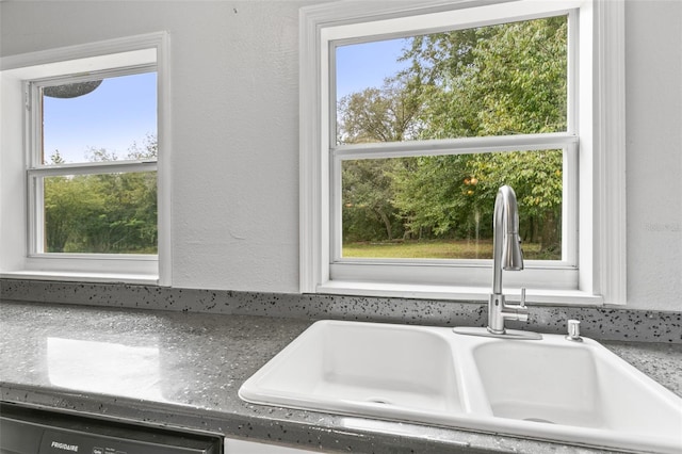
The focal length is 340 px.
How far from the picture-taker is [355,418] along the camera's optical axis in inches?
24.2

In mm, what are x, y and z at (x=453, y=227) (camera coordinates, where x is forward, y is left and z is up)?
(1348, -441, -2)

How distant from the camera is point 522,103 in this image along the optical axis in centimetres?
129

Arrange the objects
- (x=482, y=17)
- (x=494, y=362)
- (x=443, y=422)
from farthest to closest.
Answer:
(x=482, y=17), (x=494, y=362), (x=443, y=422)

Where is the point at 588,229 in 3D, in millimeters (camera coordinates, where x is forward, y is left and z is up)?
(1113, -803, -9)

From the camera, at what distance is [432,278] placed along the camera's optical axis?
4.36ft

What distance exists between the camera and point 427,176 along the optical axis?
137cm

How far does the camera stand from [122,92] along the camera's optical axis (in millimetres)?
1725

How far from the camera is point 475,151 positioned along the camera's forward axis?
1304 millimetres

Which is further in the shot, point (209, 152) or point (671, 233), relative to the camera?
point (209, 152)

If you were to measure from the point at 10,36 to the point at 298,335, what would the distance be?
6.68 ft

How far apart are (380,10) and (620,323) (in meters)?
1.30

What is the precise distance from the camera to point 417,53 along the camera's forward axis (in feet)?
4.53

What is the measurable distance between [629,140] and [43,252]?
2639mm

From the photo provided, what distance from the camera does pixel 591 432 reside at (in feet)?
1.78

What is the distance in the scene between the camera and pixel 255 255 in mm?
1343

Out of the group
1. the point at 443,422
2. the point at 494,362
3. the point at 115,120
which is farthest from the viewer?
the point at 115,120

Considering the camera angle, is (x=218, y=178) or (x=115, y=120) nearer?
(x=218, y=178)

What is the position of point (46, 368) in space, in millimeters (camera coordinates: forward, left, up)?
(839, 720, -345)

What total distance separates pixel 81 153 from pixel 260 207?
118cm

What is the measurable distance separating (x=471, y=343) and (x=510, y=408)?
0.66 feet

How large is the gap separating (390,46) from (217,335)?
1.27 meters

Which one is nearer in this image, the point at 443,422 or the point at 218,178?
the point at 443,422
